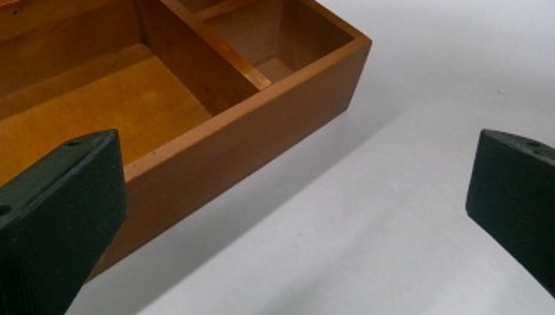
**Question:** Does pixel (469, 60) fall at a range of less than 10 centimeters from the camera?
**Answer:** no

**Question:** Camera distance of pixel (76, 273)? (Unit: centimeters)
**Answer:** 7.1 centimeters

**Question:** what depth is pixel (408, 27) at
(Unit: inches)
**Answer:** 11.1 inches

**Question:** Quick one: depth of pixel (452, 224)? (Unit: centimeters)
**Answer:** 18.5 centimeters

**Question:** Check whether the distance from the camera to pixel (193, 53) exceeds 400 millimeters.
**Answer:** no

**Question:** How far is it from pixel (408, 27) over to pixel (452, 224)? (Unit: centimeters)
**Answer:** 16.5 centimeters

